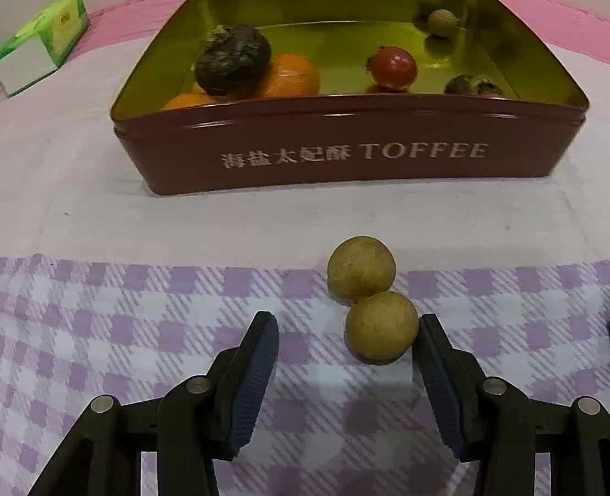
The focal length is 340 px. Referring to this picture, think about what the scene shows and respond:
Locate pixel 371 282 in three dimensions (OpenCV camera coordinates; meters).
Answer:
(0.023, 0.012, 0.116)

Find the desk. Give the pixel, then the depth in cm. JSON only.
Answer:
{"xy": [69, 201], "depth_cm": 17.2}

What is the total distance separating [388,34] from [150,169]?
209 mm

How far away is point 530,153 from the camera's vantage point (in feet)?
0.45

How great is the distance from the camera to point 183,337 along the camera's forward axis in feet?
0.43

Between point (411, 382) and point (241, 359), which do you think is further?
point (411, 382)

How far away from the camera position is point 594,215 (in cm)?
13.7

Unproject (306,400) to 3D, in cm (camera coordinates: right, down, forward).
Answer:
(-0.1, 5.7, 11.6)

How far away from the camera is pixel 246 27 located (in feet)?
0.43

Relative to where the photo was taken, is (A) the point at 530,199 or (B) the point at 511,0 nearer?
(A) the point at 530,199

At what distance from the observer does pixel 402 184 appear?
0.16m

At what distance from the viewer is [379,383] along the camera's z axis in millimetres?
116

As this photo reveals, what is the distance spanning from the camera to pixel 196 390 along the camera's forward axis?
78 millimetres

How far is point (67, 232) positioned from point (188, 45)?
0.16 m

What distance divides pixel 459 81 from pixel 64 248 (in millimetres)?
242

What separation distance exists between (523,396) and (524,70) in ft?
0.67

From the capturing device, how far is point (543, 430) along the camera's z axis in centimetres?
5.6

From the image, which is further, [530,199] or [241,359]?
[530,199]
